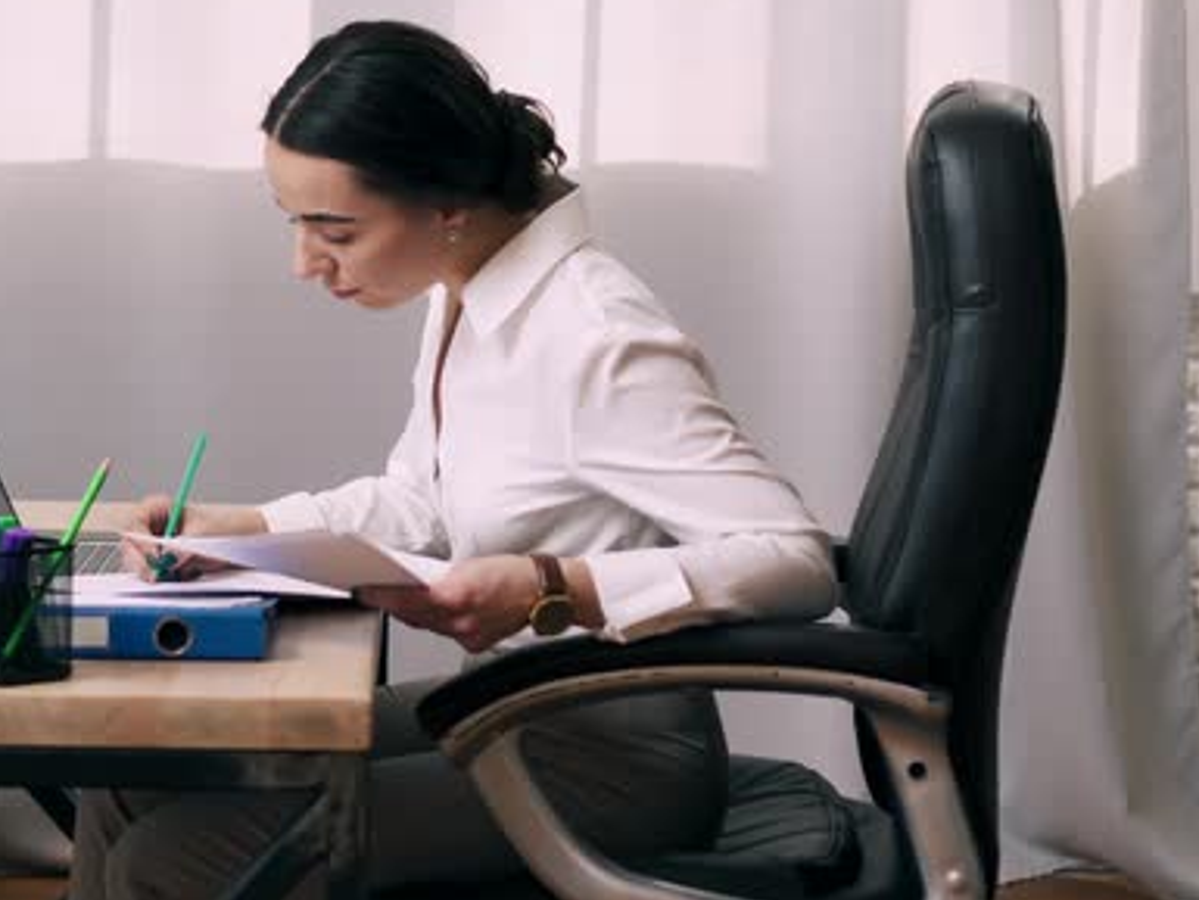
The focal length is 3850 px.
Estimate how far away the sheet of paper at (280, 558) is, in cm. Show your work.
Opposite edges: (148, 539), (441, 576)
Physical span ≈ 24.2 cm
Span in the image = sqrt((441 - 148)^2 + (576 - 539)^2) = 295 px
Depth = focal length * physical span / span in the image = 3850 * 24.2 / 295 = 315.8 cm
